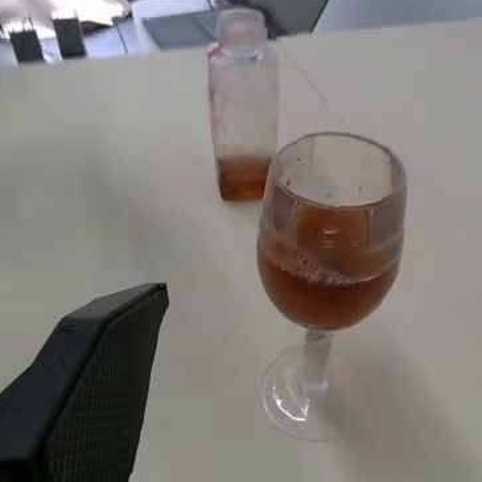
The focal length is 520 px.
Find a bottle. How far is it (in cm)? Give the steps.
Position in the image: (242, 57)
Edge pixels: (243, 8), (243, 200)
Size in the image = 200 - 8 = 192 px
Real size: about 15.9 cm
Distance from the camera = focal length * real size / size in the image = 520 * 15.9 / 192 = 43.1 cm
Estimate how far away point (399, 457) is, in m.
0.305
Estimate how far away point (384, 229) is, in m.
0.209
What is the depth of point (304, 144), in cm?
22.5
